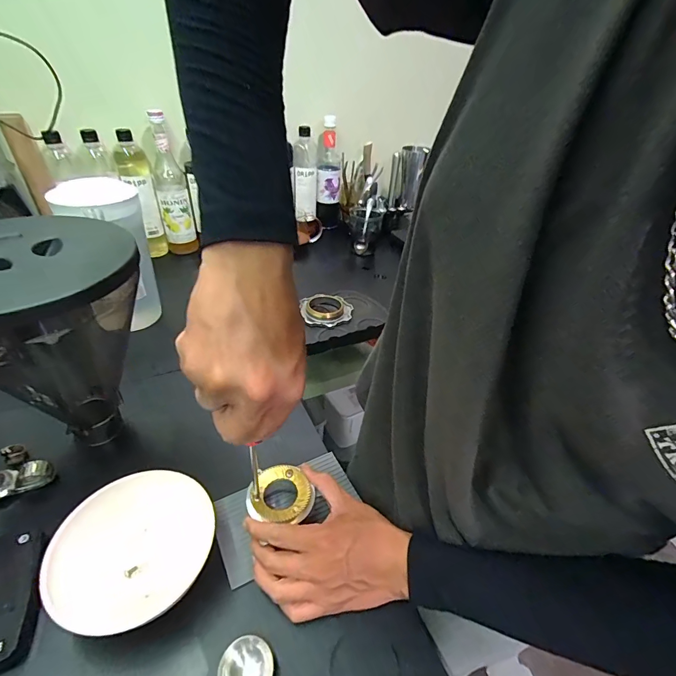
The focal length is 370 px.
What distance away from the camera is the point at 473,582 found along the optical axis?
34.3cm

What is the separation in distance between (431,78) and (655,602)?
1.166 m

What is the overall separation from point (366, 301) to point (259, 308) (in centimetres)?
60.4

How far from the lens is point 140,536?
1.298 ft

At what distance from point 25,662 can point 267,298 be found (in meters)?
0.380

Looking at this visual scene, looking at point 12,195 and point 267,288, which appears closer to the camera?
point 267,288

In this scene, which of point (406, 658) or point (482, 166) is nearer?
point (482, 166)

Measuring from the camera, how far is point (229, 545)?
0.404 metres

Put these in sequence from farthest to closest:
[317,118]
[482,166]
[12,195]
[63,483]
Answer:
1. [317,118]
2. [12,195]
3. [63,483]
4. [482,166]

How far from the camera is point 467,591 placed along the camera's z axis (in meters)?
0.340

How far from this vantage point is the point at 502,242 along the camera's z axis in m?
0.187

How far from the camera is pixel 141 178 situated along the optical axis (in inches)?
32.59

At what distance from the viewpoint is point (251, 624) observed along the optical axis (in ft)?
1.152

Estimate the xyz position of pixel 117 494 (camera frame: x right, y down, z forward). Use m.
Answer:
(-0.233, 0.165, 0.394)

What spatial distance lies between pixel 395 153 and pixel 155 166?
2.155 feet

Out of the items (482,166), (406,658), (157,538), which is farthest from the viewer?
(157,538)

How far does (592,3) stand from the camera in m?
0.139

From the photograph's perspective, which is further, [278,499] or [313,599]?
[278,499]

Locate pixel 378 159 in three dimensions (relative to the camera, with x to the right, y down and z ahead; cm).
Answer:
(11.8, -52.6, 109.8)

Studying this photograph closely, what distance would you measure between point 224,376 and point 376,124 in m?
1.043

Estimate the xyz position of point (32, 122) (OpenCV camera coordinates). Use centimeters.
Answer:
(-59.6, -42.2, 72.9)

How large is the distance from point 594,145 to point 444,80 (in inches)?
44.07

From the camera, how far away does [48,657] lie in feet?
1.046
